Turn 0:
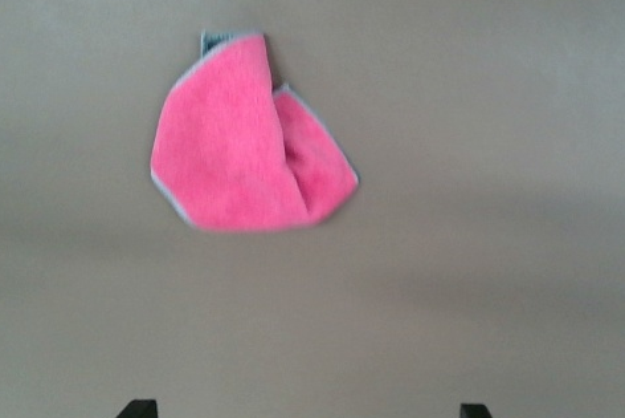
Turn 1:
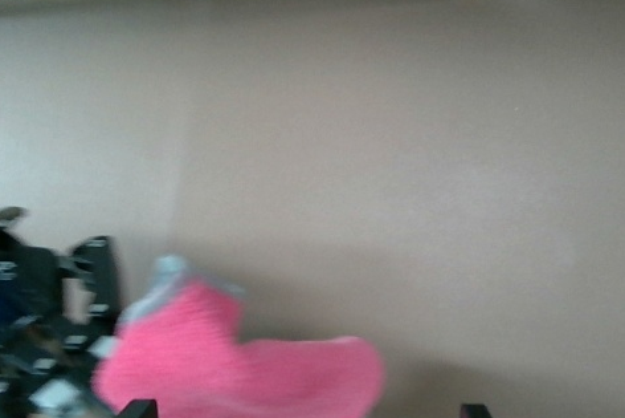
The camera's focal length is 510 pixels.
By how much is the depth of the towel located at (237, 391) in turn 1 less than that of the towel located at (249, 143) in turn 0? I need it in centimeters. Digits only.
18.8
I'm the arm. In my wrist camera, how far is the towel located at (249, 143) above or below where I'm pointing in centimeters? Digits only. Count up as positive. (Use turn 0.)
9.8
